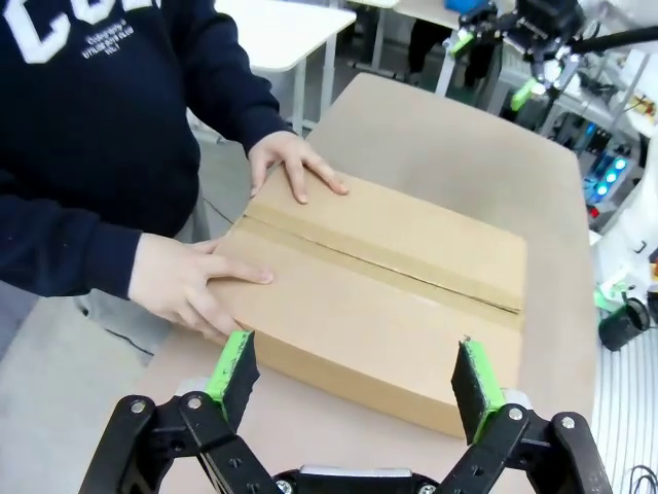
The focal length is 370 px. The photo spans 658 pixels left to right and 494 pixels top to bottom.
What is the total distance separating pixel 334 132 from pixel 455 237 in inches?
15.14

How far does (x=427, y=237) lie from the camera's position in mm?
436

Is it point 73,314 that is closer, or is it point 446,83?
point 73,314

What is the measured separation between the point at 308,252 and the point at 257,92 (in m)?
0.258

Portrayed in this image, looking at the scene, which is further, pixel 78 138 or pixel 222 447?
pixel 78 138

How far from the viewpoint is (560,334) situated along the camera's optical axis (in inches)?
19.17

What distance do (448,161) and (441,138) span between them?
0.074 meters

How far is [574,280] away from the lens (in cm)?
54.9

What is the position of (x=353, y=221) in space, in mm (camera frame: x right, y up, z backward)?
(28, 36, -443)

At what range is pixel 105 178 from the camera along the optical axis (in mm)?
393

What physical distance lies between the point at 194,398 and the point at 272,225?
34.1 cm

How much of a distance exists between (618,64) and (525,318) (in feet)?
6.956

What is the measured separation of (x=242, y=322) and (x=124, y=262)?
0.439ft

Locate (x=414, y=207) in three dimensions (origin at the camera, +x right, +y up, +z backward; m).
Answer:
(0.108, 0.057, -0.463)

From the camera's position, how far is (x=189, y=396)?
0.318ft

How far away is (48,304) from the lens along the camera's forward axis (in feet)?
4.291

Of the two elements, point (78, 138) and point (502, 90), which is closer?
point (78, 138)

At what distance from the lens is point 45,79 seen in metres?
0.267

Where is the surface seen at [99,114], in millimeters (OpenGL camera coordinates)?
(-258, 154, -344)

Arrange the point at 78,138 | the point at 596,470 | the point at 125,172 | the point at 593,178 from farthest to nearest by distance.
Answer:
the point at 593,178 → the point at 125,172 → the point at 78,138 → the point at 596,470

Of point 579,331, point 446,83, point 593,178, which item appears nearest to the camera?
point 579,331

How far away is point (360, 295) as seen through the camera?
0.384 meters

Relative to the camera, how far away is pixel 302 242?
1.374ft
